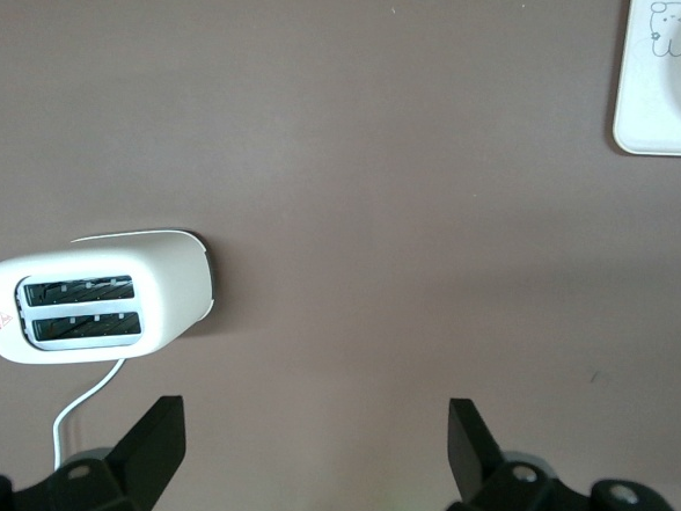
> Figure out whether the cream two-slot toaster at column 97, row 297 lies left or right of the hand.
Should be left.
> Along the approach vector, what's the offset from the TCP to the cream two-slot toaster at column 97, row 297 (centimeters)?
34.8 centimeters along the approach axis.
